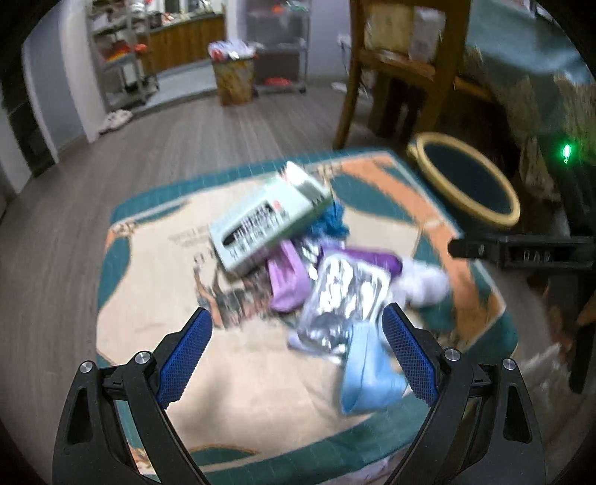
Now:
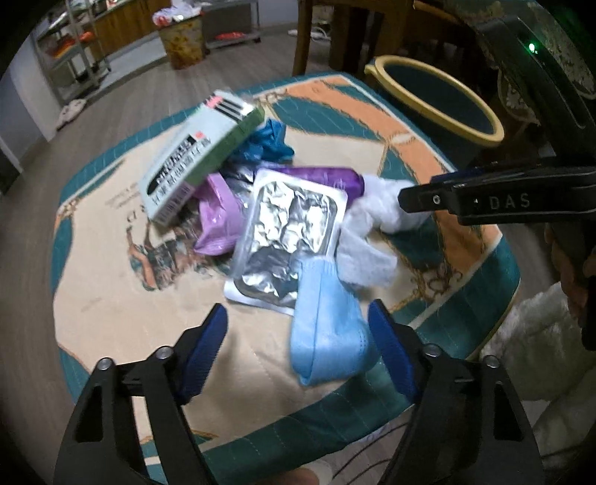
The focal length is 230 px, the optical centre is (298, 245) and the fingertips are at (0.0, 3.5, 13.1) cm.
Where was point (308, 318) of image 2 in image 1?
[357, 365]
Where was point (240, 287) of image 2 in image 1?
[302, 339]
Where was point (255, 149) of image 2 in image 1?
[320, 224]
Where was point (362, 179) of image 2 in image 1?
[401, 261]
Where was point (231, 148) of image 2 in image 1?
[304, 223]
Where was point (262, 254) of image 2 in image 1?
[324, 317]
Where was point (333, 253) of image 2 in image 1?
[375, 321]
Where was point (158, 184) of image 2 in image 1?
[235, 239]
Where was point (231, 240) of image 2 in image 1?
[298, 301]
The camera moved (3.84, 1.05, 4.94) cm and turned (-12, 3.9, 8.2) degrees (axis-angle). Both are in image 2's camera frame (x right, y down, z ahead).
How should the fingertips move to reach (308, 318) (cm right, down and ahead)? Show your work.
In image 1: (357, 365)
Lens distortion: too large to triangulate
Estimated depth ~ 11.9 cm
Right of the camera = (x - centre x) * depth / focal length = (308 - 298) * 11.9 / 230 = 0.5 cm
Down from the camera = (y - centre y) * depth / focal length = (318 - 245) * 11.9 / 230 = 3.8 cm
Offset = (right, down, depth) - fingertips = (0.5, 3.8, 11.9) - (0.0, 3.5, 13.1) = (0.5, 0.3, -1.2) cm
Is that point where the fingertips would close? yes
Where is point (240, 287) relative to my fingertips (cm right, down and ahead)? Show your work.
In image 1: (302, 339)
Lens distortion: small
With the camera's turn undone = (302, 339) rotated by (12, -3.9, -8.2) degrees = (296, 286)
Disparity in x = 296 - 240 = 56 px
Pixels from centre = 296 - 298 = -2 px
Depth = (focal length * move right - pixels from centre * move ahead) / disparity = (230 * 3.84 - (-2) * 4.94) / 56 = (883.2 - (-9.88)) / 56 = 893.08 / 56 = 15.9 cm
Right of the camera ~ -4.2 cm
Down from the camera ~ 3.0 cm
Offset = (right, down, depth) - fingertips = (-4.2, 3.0, 15.9) - (0.0, 3.5, 13.1) = (-4.2, -0.5, 2.8) cm
Is that point where the fingertips would close? no
